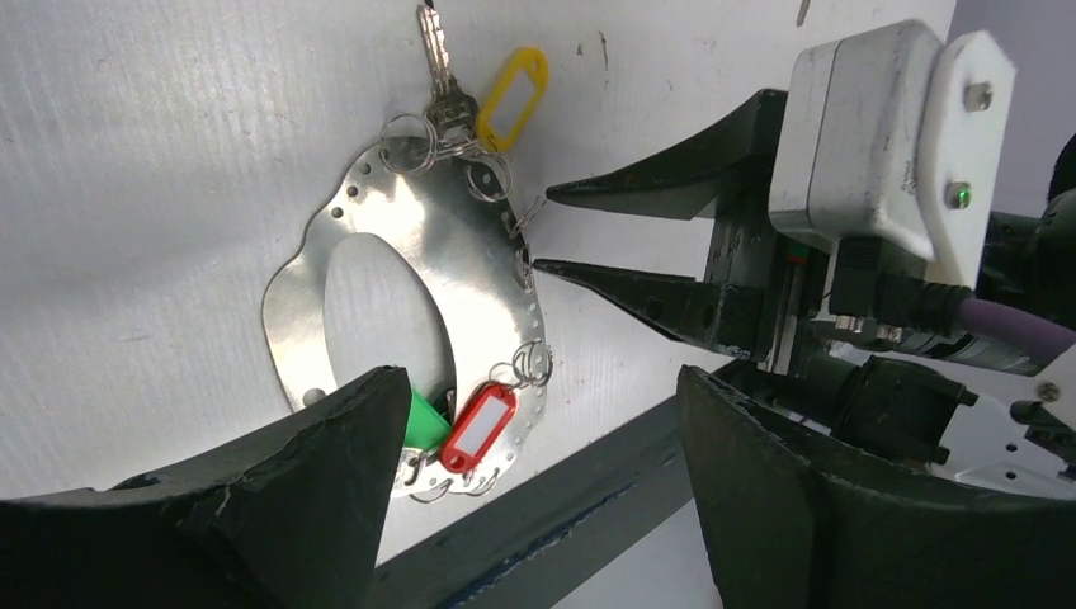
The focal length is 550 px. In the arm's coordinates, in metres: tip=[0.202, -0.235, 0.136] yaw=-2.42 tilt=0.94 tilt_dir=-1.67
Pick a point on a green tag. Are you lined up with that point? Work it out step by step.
Green tag: at (428, 425)
Going straight down, the gripper lands at: (356, 300)
Offset right in the image ≈ 0.026 m
Offset up in the image ≈ -0.064 m
Image right, in the arm's axes = (cos(yaw), sin(yaw)) = (cos(-2.42), sin(-2.42)) = (-0.751, -0.661)
Image up, in the arm's axes = (-sin(yaw), cos(yaw)) = (0.661, -0.751)
Move = offset right · image right + offset up · image up = 0.026 · (-0.751, -0.661) + (-0.064) · (0.661, -0.751) = (-0.062, 0.031) m
Goal = tip + move = (0.202, -0.235) + (-0.062, 0.031) = (0.140, -0.204) m
Distance to move = √((-0.062)² + 0.031²) = 0.069 m
Lined up (within 0.02 m)? 0.069 ≥ 0.02, so no
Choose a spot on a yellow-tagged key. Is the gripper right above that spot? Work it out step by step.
Yellow-tagged key: at (505, 111)
Going straight down, the gripper lands at: (356, 300)
Offset right in the image ≈ 0.072 m
Offset up in the image ≈ 0.075 m
Image right, in the arm's axes = (cos(yaw), sin(yaw)) = (cos(-2.42), sin(-2.42)) = (-0.751, -0.661)
Image up, in the arm's axes = (-sin(yaw), cos(yaw)) = (0.661, -0.751)
Move = offset right · image right + offset up · image up = 0.072 · (-0.751, -0.661) + 0.075 · (0.661, -0.751) = (-0.004, -0.104) m
Goal = tip + move = (0.202, -0.235) + (-0.004, -0.104) = (0.198, -0.339) m
Distance to move = √((-0.004)² + (-0.104)²) = 0.104 m
Lined up (within 0.02 m)? 0.104 ≥ 0.02, so no
